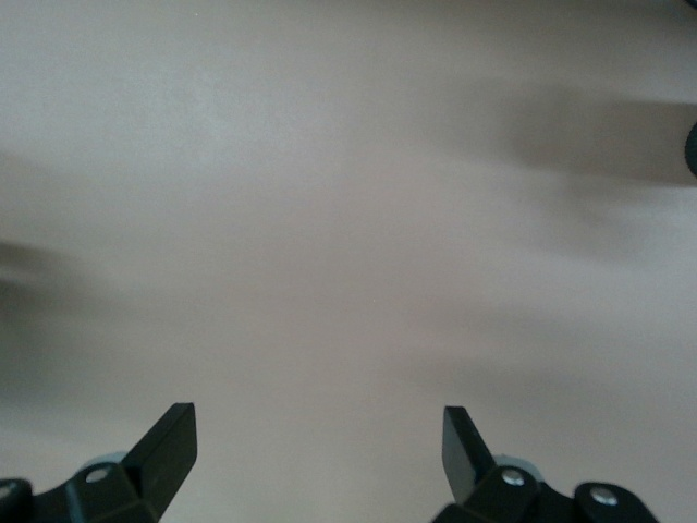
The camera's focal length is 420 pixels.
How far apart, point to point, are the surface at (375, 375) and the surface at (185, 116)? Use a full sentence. distance from the surface at (375, 375) to the surface at (185, 116) is roughly 0.420 metres
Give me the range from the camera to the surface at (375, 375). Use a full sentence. Looking through the camera, the surface at (375, 375) is about 0.572 metres away.
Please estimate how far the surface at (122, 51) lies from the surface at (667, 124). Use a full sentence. A string stretched from the surface at (122, 51) to the surface at (667, 124) would measure 0.677 metres.
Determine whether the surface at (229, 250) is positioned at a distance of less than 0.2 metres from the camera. No.
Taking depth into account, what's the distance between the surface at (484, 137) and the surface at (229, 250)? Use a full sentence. The segment joining the surface at (484, 137) and the surface at (229, 250) has a length of 0.355 metres.
